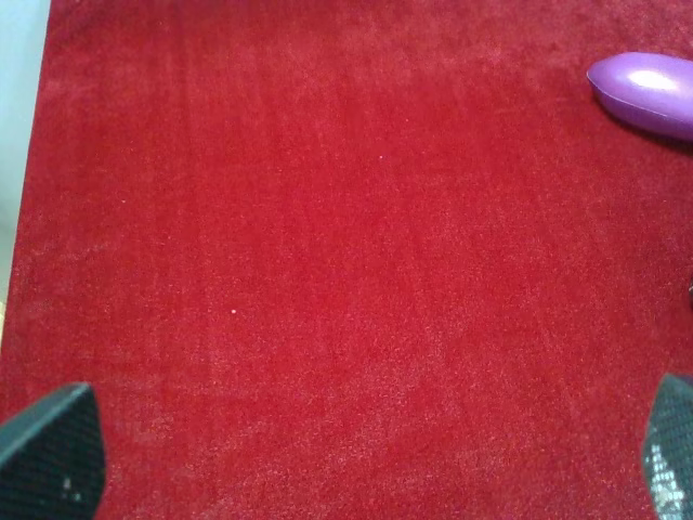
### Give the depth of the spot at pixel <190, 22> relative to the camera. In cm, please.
Somewhere near 53.4 cm.

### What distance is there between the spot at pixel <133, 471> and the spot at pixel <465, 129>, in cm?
Looks like 38.4 cm.

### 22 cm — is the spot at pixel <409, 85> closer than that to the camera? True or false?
false

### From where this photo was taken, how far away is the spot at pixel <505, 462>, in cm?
Its depth is about 32.2 cm.

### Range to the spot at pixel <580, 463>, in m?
Roughly 0.119 m.

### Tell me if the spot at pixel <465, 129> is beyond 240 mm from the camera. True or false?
true

